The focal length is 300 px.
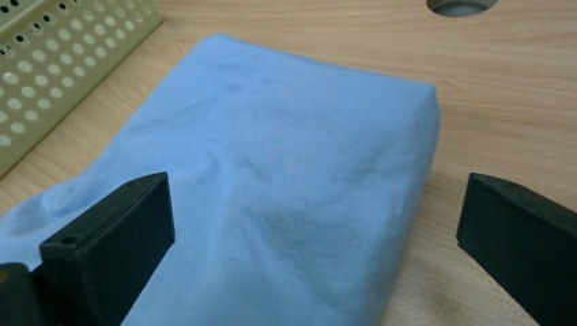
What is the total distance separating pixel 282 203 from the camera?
12.2 centimetres

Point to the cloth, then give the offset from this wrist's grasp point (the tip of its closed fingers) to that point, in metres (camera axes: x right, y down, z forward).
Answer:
(286, 169), offset (-0.009, -0.006, 0.016)

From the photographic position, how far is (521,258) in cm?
7.0

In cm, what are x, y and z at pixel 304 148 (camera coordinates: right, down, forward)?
(0.7, -0.7, 12.9)

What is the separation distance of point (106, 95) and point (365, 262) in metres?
0.301

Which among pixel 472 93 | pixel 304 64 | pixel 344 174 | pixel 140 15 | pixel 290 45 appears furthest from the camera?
pixel 140 15

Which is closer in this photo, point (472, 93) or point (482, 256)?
point (482, 256)

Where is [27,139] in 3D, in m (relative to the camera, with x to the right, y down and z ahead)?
(-0.239, -0.023, 0.270)

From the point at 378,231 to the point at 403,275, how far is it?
4.7 centimetres

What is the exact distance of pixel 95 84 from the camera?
30.7cm

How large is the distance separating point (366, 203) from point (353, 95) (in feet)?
0.164

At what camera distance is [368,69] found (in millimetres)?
215

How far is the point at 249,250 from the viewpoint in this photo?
4.62 inches

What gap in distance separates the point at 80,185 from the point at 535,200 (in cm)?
21.2

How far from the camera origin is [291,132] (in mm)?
136

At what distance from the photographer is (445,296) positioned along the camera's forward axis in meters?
0.127

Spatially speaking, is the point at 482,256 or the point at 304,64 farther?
the point at 304,64

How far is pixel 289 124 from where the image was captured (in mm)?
139
